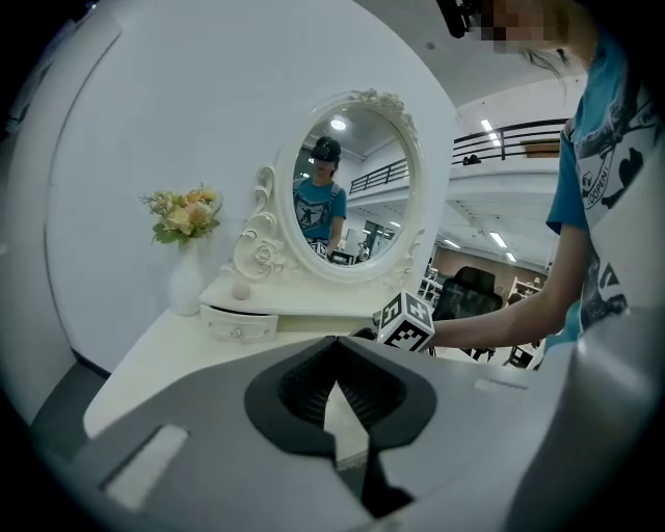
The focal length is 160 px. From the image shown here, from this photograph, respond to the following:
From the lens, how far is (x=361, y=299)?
55.9cm

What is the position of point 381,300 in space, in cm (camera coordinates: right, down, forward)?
(18.5, 15.1, 60.2)

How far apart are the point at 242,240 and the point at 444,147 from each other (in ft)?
3.166

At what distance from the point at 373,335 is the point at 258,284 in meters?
0.337

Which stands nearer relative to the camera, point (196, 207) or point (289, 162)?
point (196, 207)

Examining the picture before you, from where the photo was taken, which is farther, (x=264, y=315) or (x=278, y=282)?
(x=278, y=282)

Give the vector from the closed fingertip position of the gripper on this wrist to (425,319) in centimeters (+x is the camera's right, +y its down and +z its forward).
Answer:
(13.1, 3.4, 10.5)

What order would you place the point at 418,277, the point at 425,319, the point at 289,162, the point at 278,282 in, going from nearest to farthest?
the point at 425,319
the point at 289,162
the point at 278,282
the point at 418,277

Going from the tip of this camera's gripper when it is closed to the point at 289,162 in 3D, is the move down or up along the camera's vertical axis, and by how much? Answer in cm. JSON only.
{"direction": "up", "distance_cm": 32.5}

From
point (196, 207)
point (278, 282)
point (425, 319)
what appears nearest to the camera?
point (425, 319)

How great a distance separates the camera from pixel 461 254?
409.2 cm

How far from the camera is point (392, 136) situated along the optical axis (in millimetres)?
484

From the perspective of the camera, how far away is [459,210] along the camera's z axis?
287.5cm

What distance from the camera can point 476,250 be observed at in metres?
3.737

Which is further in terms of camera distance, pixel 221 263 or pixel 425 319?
pixel 221 263

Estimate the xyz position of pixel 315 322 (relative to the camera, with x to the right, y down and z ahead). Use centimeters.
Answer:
(-6.5, 19.5, 49.0)

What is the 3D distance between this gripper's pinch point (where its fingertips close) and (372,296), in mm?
497

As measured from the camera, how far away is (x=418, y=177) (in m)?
0.534

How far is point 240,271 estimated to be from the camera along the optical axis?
39.7cm

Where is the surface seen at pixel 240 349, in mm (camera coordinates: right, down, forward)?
(-207, 190, 287)

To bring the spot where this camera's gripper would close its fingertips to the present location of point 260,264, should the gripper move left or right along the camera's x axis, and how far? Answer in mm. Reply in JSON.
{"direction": "left", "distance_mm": 215}

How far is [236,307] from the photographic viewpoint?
0.297 meters

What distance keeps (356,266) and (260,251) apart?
31.8 cm

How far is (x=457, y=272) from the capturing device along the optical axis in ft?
3.815

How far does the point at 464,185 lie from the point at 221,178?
126.96 inches

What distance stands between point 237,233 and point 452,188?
3283mm

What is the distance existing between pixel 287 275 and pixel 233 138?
0.432 m
